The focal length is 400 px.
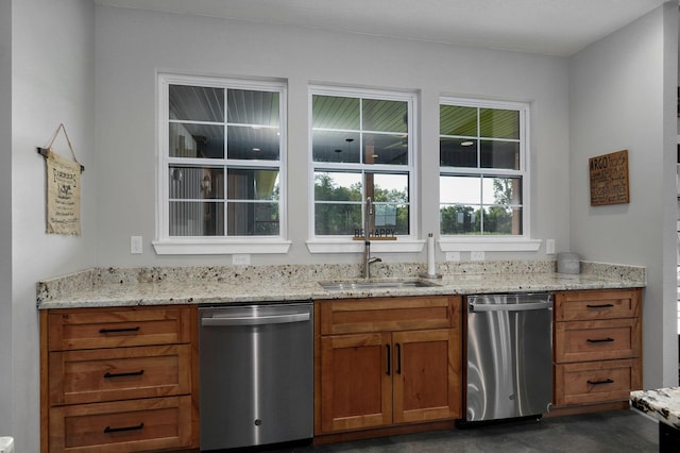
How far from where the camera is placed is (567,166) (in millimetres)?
3488

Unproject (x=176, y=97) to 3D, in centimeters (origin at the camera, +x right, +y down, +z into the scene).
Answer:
(-118, -93, 291)

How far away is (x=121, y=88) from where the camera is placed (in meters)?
2.72

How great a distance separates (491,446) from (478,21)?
284cm

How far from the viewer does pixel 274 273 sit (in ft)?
9.52

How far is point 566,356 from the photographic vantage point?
2.72 m

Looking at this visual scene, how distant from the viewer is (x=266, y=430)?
2.26 m

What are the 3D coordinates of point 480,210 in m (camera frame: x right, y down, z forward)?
(1.21, -0.14, 3.47)

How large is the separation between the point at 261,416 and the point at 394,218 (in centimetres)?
176

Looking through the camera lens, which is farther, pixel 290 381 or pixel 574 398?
pixel 574 398

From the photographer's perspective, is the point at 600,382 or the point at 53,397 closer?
the point at 53,397

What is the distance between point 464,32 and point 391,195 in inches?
53.2

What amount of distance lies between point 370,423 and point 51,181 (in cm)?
221

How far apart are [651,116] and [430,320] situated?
2.09 metres

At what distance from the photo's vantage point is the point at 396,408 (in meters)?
2.46

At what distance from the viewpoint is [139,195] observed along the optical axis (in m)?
2.75

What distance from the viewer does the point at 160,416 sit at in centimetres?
218

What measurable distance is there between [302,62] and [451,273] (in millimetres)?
1985

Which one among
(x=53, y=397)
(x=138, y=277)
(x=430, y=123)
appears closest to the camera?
(x=53, y=397)

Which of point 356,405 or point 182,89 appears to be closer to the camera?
point 356,405

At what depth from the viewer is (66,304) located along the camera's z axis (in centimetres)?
204

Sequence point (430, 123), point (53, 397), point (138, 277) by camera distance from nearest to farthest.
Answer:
point (53, 397) → point (138, 277) → point (430, 123)

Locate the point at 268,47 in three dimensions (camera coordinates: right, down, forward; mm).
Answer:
(-521, -1301, 2936)
